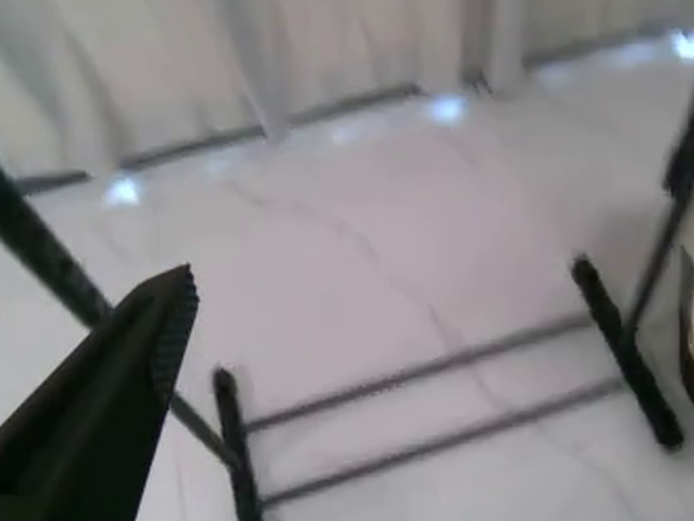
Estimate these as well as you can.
**Question:** Which sits in front relative to the camera, pixel (157,211) or pixel (515,474)?
**Answer:** Pixel (515,474)

**Question:** How far off is pixel (567,317) from whoever took this picture?
**Answer:** 1.25 metres

**Question:** What's the z-distance of pixel (382,346) from the camera?
**Answer:** 1.27 metres

**Question:** Need depth of pixel (230,436) from the camera.
**Answer:** 1.18 metres

**Question:** Depth of pixel (199,128) from the viewer?
**Answer:** 1.59 metres

**Question:** How far do you reckon pixel (567,317) is from pixel (515,474)?
**Answer:** 0.32 metres

**Question:** Compute the depth of pixel (536,53) in camera coordinates.
**Answer:** 1.60 metres

**Question:** Can you estimate how far pixel (382,346) is from pixel (157,211)?
**Answer:** 0.61 metres

